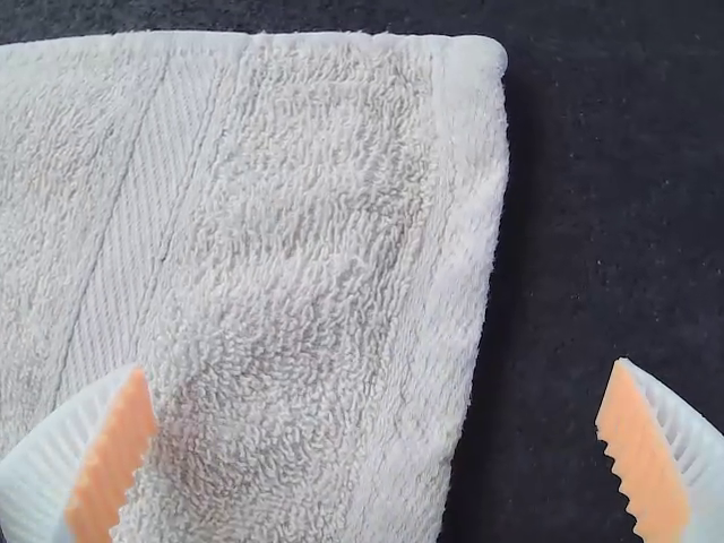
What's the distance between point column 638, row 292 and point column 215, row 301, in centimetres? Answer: Roughly 9.0 centimetres in a straight line.
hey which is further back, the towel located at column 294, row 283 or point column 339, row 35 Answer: I'd go with point column 339, row 35.
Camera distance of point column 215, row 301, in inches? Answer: It's about 4.9 inches away.
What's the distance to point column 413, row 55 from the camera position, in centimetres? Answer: Depth: 14.1 centimetres.
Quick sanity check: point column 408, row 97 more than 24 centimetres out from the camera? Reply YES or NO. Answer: NO
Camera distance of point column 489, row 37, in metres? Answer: Somewhere near 0.147 metres.
